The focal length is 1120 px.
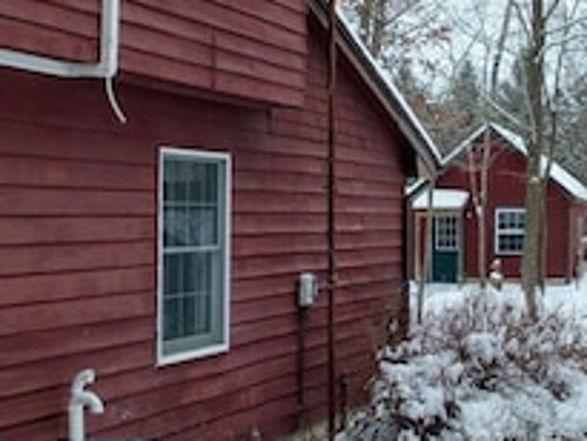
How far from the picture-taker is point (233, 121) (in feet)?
26.0

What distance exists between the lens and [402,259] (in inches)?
428

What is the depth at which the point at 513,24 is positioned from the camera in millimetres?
26237

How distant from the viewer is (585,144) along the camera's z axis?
3619 centimetres

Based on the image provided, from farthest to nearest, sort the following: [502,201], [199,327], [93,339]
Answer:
[502,201]
[199,327]
[93,339]

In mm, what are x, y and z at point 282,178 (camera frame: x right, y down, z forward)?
(-77, -321, 8605)

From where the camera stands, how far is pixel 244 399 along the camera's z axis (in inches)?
318

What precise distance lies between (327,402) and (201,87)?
3.45 meters

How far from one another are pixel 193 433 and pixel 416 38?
20.7 m

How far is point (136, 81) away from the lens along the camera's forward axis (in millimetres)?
6532

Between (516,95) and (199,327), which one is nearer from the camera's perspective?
(199,327)

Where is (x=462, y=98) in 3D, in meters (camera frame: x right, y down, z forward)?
(4.82, -3.47, 31.48)

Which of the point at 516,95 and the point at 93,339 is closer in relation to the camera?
the point at 93,339

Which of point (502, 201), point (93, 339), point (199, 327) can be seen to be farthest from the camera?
point (502, 201)

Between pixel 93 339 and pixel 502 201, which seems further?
pixel 502 201

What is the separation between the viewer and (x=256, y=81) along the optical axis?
7.28 meters

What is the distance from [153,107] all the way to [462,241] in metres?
23.0

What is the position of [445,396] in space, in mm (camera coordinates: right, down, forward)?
(1090, 1253, 7987)

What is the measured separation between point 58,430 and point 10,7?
2298 millimetres

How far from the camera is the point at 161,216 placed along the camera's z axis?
23.6 ft

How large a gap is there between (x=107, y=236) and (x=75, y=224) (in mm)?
312

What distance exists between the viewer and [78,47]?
5.68m

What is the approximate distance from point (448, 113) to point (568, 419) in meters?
23.4
